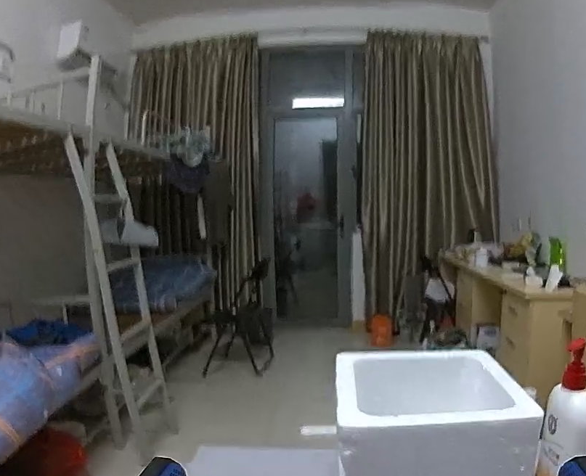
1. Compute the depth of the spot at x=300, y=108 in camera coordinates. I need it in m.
4.04 meters
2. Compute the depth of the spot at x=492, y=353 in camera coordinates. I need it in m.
2.45 meters
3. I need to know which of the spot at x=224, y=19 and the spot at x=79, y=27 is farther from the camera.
the spot at x=224, y=19
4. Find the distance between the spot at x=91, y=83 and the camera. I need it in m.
1.84 meters
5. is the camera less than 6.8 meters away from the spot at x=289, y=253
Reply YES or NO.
YES
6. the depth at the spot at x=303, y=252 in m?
4.07 meters
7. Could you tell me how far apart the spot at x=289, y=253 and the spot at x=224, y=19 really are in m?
2.36 meters
